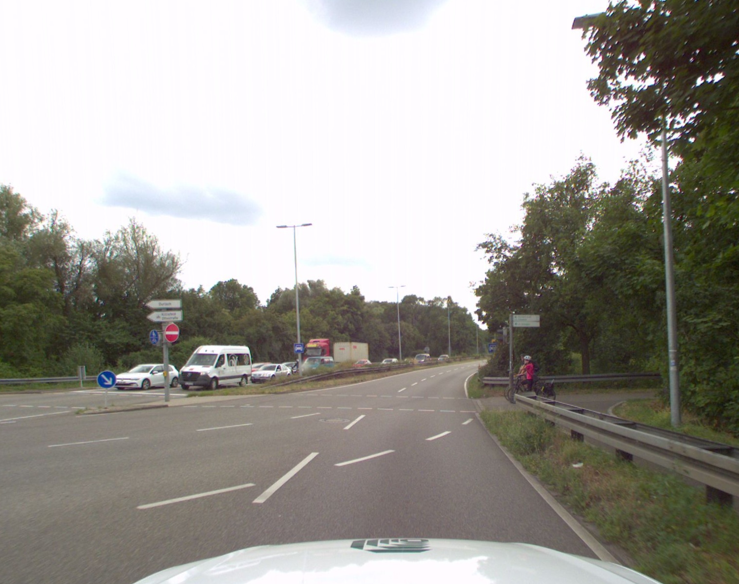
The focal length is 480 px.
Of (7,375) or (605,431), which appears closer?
(605,431)

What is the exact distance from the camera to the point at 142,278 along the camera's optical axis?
56.7m

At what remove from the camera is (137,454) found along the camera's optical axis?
7.82 meters

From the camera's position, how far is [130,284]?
55718mm

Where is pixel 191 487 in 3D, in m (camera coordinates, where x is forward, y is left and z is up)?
(5.64, 2.18, -2.37)

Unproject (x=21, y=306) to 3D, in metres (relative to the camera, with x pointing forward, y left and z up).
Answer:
(35.66, 25.27, -1.25)

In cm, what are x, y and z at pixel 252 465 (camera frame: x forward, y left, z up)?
(694, 176, -259)

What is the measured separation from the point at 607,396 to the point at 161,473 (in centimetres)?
1701

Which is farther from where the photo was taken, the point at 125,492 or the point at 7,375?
the point at 7,375

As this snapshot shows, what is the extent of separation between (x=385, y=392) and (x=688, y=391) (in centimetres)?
1451

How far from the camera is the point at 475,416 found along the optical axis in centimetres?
1380

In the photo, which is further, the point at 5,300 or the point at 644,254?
the point at 5,300

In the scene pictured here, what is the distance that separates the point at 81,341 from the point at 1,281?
866cm

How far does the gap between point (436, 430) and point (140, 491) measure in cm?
696

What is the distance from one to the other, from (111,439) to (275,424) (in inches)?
142

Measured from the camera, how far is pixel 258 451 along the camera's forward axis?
802 centimetres

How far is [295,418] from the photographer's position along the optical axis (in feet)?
42.1

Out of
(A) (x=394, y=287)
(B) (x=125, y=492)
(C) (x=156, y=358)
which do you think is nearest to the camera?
(B) (x=125, y=492)

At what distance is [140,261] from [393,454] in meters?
54.2

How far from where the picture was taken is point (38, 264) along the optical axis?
158 feet

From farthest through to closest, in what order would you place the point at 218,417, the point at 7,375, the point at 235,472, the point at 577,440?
the point at 7,375
the point at 218,417
the point at 577,440
the point at 235,472

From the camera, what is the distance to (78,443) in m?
9.09

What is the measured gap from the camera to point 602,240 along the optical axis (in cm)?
1394
